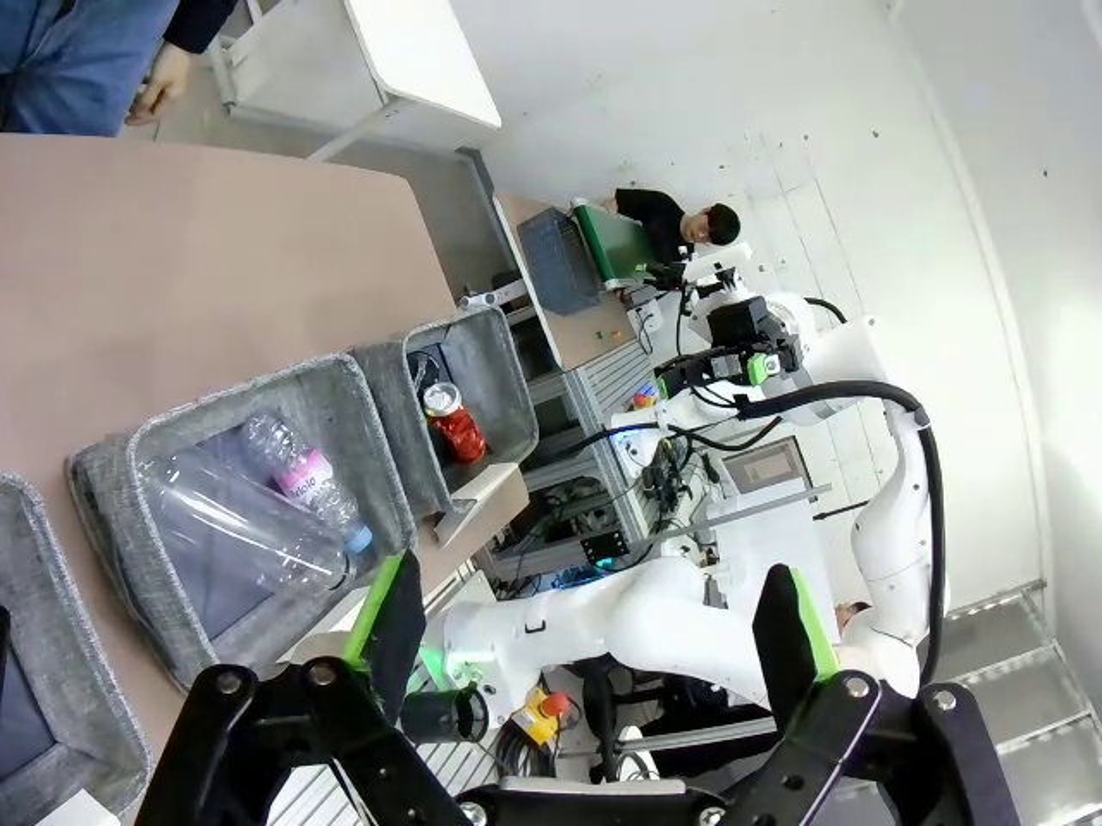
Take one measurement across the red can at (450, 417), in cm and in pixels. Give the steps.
Physical size ≈ 12.0 cm
Opposite edges: (433, 385), (474, 461)
Size in the image = √((474 − 433)² + (461 − 385)²) = 86 px
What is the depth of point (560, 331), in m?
1.93
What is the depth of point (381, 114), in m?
1.30
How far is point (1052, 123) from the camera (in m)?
1.46
